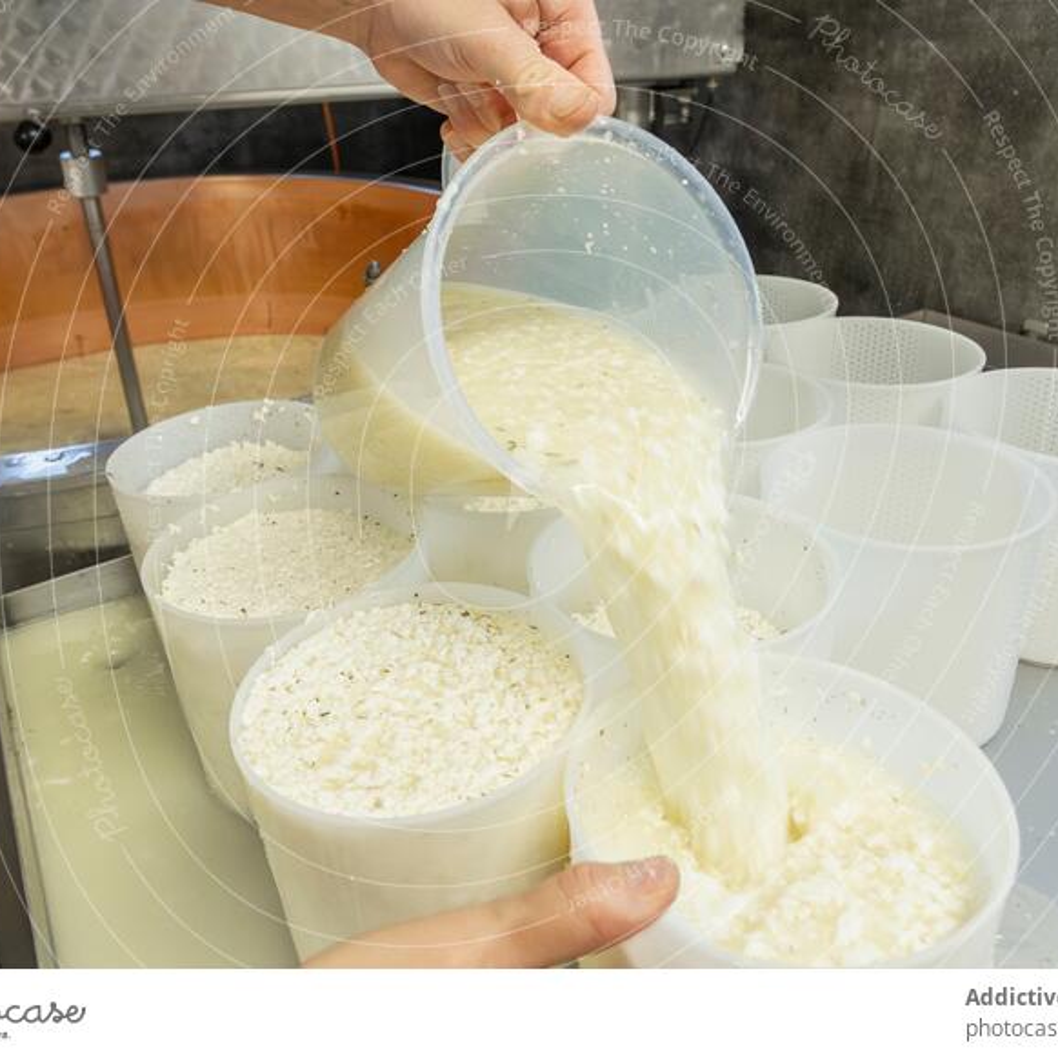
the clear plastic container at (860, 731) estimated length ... 16.0 centimetres
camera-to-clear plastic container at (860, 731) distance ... 48.7 centimetres
